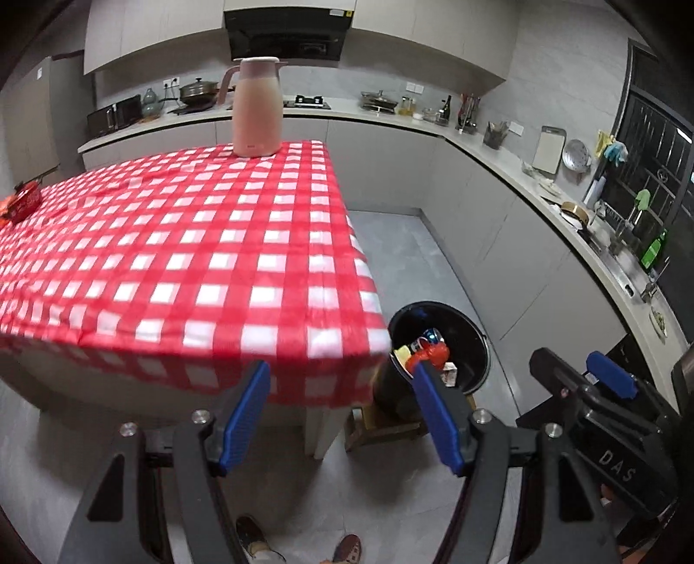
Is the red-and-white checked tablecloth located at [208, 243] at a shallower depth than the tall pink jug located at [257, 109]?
yes
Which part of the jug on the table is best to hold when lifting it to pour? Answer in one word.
Handle
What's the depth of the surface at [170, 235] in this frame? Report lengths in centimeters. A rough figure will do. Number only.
33
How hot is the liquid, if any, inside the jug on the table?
Can't tell from the photo.
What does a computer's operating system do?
It manages the computer's hardware and lets other programs run on it.
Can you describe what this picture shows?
A wide-angle view of a kitchen shows a covered table with a jug on it, a black bin beside it, a long counter along the walls, and black gripper arms with blue pads in the foreground.
